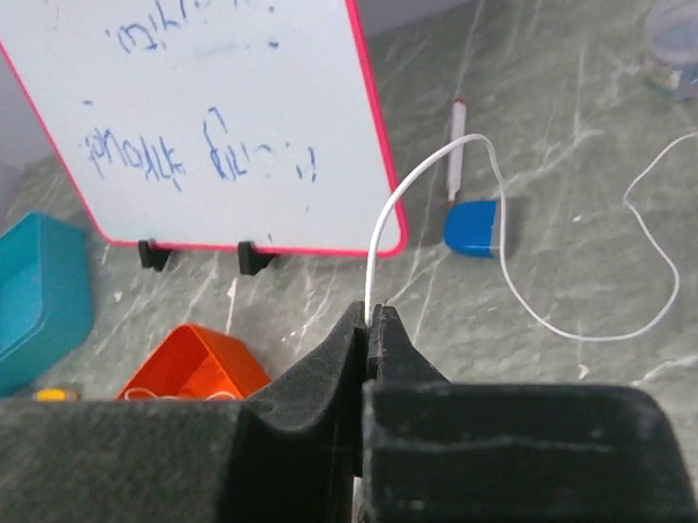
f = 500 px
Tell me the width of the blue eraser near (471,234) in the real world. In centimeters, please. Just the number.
4.3
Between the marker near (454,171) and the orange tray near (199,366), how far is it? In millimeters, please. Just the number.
306
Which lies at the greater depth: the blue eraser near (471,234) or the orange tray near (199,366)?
orange tray
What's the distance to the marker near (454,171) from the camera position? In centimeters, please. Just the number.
43.7
